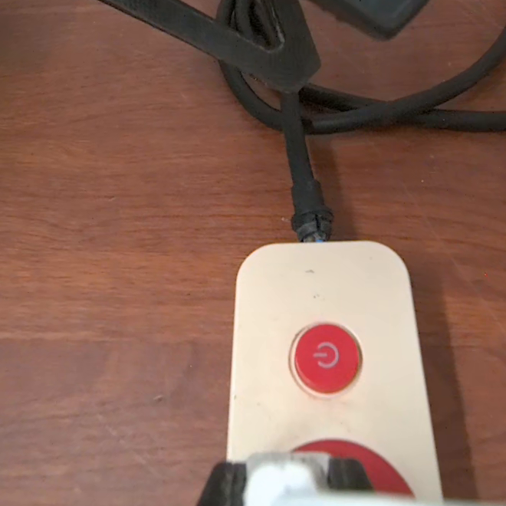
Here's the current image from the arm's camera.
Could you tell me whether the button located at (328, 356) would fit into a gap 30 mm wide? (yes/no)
Yes.
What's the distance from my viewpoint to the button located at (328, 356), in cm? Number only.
12.5
